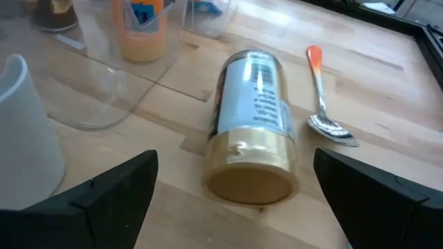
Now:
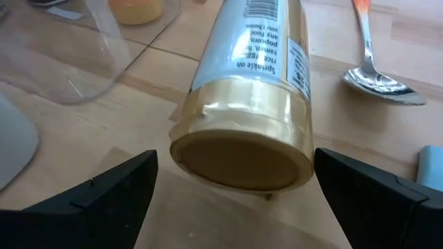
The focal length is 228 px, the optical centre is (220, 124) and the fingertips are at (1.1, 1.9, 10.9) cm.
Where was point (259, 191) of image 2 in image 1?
[257, 206]
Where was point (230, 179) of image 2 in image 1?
[239, 196]
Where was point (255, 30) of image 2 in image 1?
[261, 93]
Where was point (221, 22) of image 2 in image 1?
[234, 82]
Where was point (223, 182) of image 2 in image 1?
[232, 200]
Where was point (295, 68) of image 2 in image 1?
[287, 121]
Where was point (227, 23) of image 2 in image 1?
[240, 84]
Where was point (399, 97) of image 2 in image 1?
[343, 140]
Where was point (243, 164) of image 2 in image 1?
[253, 184]
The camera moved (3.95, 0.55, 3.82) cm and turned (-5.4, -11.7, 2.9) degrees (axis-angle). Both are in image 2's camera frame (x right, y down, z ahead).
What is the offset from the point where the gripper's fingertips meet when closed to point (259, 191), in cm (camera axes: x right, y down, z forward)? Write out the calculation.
Match in image 1: (257, 206)
Lens distortion: small
With the camera's turn undone = (257, 206) rotated by (5.4, 11.7, -2.9) degrees = (309, 183)
Shift in x = 309 - 259 = 50 px
Pixels from centre = 309 - 220 = 89 px
Depth = (focal length × move right - pixels from centre × move ahead) / shift = (228 × 3.95 - 89 × 3.82) / 50 = (900.6 - 339.98) / 50 = 560.62 / 50 = 11.2 cm
Right of the camera = (x - centre x) × depth / focal length = (259 - 220) × 11.2 / 228 = 1.9 cm
Down from the camera = (y - centre y) × depth / focal length = (191 - 124) × 11.2 / 228 = 3.3 cm
From the fingertips = (right, down, depth) - fingertips = (1.9, 3.3, 11.2) - (1.1, 1.9, 10.9) = (0.8, 1.4, 0.3) cm
Would the fingertips close on that exact spot? maybe
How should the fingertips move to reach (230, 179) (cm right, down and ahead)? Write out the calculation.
Match in image 1: (239, 196)
Lens distortion: small
With the camera's turn undone = (239, 196) rotated by (5.4, 11.7, -2.9) degrees = (289, 173)
Shift in x = 289 - 230 = 59 px
Pixels from centre = 289 - 220 = 69 px
Depth = (focal length × move right - pixels from centre × move ahead) / shift = (228 × 3.95 - 69 × 3.82) / 59 = (900.6 - 263.58) / 59 = 637.02 / 59 = 10.8 cm
Right of the camera = (x - centre x) × depth / focal length = (230 - 220) × 10.8 / 228 = 0.5 cm
Down from the camera = (y - centre y) × depth / focal length = (179 - 124) × 10.8 / 228 = 2.6 cm
From the fingertips = (right, down, depth) - fingertips = (0.5, 2.6, 10.8) - (1.1, 1.9, 10.9) = (-0.6, 0.7, -0.1) cm
Would the fingertips close on that exact spot? yes
